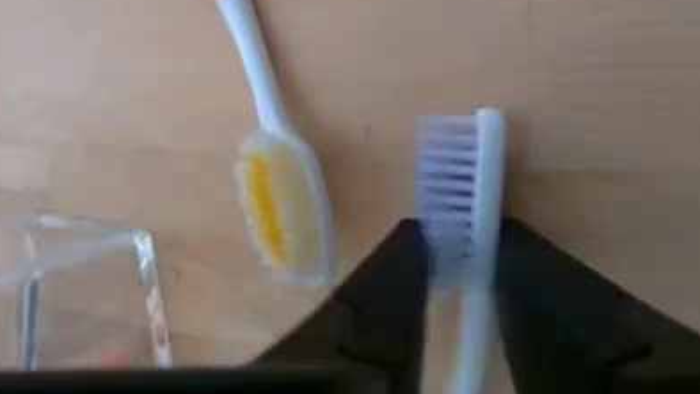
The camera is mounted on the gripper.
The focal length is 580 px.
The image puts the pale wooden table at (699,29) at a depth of 8.5 cm.
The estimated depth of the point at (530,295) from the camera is 8.4 cm.
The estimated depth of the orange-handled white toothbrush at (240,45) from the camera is 12.3 cm.
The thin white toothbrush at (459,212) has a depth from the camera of 10.3 cm.
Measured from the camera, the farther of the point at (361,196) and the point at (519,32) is the point at (361,196).
